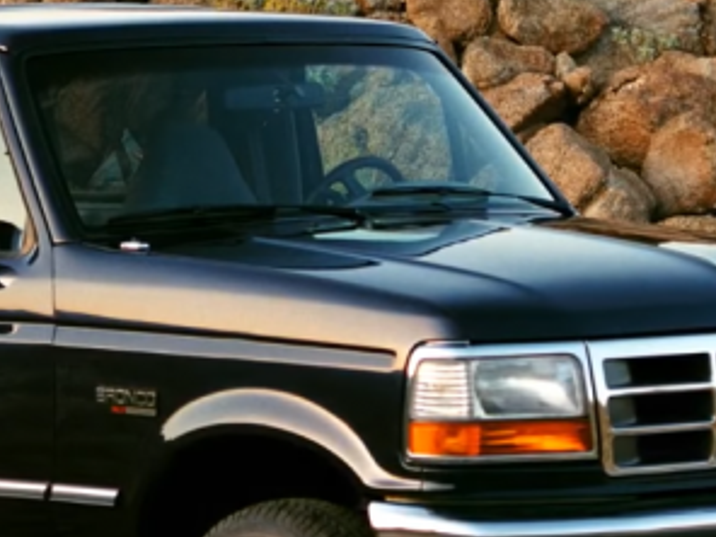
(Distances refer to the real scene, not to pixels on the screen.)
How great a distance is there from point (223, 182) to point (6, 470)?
38.8 inches

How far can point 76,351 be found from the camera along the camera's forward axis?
22.9 ft

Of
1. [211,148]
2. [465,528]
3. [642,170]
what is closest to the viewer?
[465,528]

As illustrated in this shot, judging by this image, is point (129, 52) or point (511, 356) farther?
point (129, 52)

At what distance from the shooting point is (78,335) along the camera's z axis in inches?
275

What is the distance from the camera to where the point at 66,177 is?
284 inches

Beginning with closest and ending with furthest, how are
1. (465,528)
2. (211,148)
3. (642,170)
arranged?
(465,528) → (211,148) → (642,170)

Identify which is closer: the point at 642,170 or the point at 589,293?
the point at 589,293

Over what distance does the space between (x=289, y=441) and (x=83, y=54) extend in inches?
59.6

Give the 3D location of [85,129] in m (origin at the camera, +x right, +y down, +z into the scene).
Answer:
(-0.74, -0.38, 7.37)

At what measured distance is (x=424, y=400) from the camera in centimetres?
625

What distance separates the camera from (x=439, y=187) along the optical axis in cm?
778

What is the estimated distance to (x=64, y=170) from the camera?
724 cm

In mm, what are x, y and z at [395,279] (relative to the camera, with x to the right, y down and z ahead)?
(90, 26, 6527)

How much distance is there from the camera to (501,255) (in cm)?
685

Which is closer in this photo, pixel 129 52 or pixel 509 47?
pixel 129 52

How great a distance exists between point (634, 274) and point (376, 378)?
75cm

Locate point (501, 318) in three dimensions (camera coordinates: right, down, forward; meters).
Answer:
(0.33, 0.11, 6.27)

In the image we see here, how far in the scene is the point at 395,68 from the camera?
8.17m

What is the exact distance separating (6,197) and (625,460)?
1.95 meters

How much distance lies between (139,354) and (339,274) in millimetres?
598

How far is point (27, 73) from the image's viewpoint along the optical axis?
7346 mm

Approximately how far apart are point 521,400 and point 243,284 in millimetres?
823
